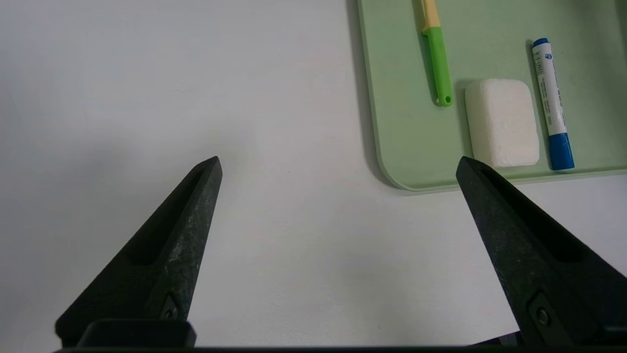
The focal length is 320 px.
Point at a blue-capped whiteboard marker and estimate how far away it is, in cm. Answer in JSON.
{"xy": [560, 152], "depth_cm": 32.9}
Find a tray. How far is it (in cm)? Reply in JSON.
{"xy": [493, 28], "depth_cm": 34.1}
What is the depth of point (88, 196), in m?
0.216
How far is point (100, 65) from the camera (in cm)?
22.9
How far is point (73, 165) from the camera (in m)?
0.216
